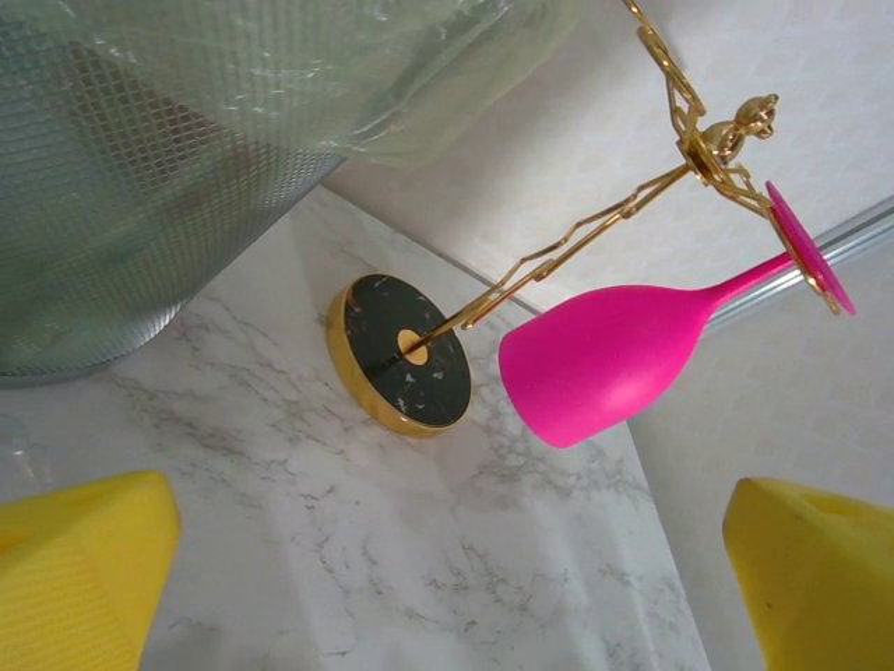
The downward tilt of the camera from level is 31 degrees.
